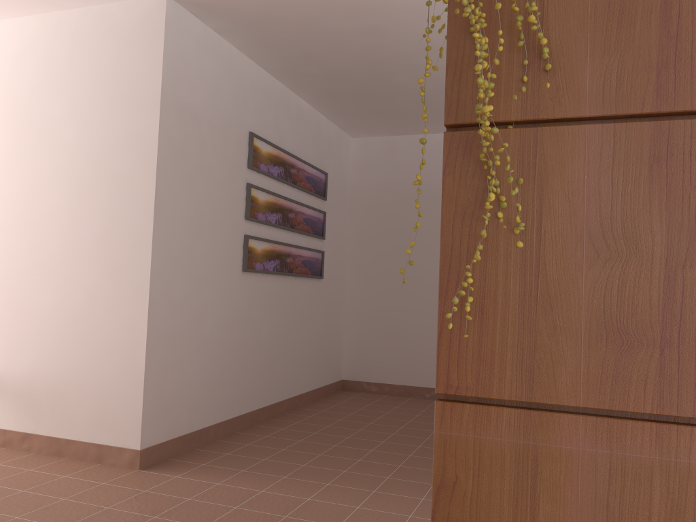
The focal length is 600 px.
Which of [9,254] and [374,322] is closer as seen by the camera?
[9,254]

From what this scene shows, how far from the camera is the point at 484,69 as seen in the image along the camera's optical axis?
890mm

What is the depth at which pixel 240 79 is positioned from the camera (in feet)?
13.0

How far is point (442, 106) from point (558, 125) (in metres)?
4.21

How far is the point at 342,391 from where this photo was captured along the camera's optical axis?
19.1ft

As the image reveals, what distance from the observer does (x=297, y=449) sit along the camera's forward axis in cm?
360

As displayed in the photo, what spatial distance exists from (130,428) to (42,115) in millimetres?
1844

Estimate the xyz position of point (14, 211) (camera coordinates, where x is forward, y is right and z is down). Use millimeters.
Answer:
(3486, -1928, -285)

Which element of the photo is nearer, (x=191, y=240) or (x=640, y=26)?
(x=640, y=26)

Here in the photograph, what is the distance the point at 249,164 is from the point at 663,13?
136 inches

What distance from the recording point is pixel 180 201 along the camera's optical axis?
3.37 m

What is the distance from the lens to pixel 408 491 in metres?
2.92

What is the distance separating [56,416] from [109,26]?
2.16m

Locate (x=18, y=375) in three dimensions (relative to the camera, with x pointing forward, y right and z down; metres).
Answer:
(3.40, -1.86, 0.65)

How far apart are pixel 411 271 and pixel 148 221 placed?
308 cm

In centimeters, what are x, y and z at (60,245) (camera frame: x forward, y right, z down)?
(336, -160, -9)

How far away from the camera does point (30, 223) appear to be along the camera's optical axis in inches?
135

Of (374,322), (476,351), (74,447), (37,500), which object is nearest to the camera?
(476,351)

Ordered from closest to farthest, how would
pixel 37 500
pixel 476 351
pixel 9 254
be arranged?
pixel 476 351 < pixel 37 500 < pixel 9 254

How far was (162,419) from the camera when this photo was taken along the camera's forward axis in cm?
326

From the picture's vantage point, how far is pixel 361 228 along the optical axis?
19.5 feet

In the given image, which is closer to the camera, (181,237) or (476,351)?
(476,351)

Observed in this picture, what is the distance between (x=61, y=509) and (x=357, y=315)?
3.67 meters
